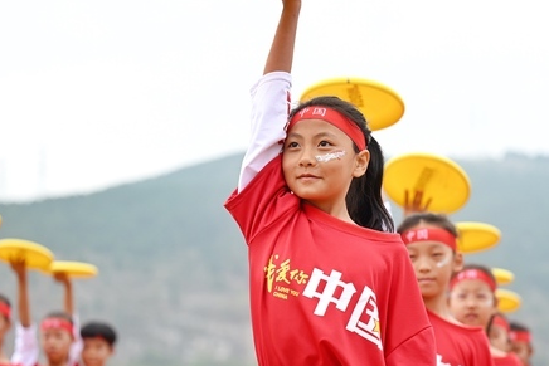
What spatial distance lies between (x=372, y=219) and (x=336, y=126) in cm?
57

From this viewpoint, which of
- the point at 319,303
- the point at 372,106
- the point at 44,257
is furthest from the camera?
the point at 44,257

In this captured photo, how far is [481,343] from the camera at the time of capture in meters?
10.4

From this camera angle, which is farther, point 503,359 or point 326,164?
point 503,359

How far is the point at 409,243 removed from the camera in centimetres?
1080

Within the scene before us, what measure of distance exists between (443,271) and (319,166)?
10.2ft

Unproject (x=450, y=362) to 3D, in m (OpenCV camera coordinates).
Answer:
(0.73, 0.75, 10.17)

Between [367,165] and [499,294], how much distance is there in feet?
35.5

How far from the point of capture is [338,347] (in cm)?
715

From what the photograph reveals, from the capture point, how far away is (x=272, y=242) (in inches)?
298

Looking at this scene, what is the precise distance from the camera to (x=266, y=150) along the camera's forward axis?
25.2 ft

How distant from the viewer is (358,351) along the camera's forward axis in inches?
285

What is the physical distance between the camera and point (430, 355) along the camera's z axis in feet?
24.8

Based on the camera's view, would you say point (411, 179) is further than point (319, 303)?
Yes

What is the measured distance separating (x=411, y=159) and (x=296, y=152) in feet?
17.1

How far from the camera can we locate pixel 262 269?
24.6 feet

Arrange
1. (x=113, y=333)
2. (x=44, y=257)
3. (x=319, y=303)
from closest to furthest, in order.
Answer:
(x=319, y=303) → (x=44, y=257) → (x=113, y=333)

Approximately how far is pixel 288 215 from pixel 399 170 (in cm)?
547

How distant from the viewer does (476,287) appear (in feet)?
44.1

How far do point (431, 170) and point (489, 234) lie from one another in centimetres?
182

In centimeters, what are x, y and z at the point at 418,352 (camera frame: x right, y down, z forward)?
(44, 52, 751)

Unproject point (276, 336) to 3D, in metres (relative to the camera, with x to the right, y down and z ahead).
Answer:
(0.01, 0.46, 7.32)

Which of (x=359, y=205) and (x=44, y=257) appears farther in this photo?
(x=44, y=257)
